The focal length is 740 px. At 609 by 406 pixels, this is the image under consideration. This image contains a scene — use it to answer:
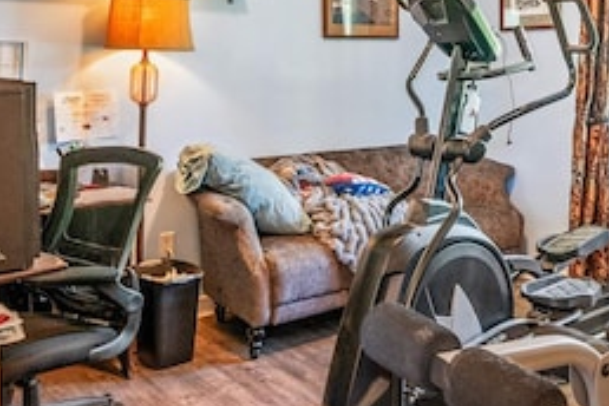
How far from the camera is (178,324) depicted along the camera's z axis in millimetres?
3496

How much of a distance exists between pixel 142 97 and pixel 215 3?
2.31 ft

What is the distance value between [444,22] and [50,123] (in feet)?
7.17

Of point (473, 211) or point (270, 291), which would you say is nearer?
point (270, 291)

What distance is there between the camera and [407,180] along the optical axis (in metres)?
4.70

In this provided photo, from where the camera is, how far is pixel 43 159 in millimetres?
3807

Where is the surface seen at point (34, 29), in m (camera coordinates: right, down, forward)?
(-1.26, -0.85, 3.74)

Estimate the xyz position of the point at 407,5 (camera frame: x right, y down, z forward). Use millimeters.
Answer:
(361, -695, 2526)

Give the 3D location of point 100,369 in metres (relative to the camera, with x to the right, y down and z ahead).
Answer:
(-0.84, 0.69, 3.57)

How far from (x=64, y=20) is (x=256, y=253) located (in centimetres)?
150

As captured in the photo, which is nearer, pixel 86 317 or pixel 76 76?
pixel 86 317

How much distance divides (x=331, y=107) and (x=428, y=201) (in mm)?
2126

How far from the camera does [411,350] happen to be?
142 centimetres

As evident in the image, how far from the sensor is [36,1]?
12.2 feet

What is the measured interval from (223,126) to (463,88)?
195cm

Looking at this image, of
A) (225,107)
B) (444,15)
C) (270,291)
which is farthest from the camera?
(225,107)

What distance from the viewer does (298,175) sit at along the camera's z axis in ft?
13.7

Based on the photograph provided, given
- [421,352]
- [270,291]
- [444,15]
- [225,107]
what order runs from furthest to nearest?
1. [225,107]
2. [270,291]
3. [444,15]
4. [421,352]

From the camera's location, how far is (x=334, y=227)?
12.3 ft

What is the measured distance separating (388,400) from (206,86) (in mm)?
2214

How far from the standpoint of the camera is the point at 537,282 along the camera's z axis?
2.97m

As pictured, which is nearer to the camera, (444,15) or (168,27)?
(444,15)

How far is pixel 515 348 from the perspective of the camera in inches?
57.3
